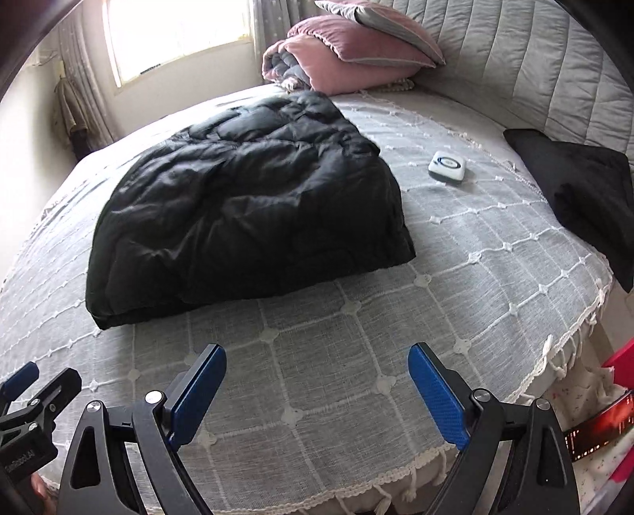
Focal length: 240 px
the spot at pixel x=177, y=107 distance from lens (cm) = 162.6
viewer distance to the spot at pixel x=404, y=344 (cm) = 20.8
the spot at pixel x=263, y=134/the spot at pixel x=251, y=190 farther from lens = spot at pixel x=263, y=134
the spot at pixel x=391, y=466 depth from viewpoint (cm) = 14.6
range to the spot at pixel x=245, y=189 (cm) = 18.1
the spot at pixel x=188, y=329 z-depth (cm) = 24.3
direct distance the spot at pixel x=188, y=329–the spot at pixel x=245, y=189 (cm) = 16.6
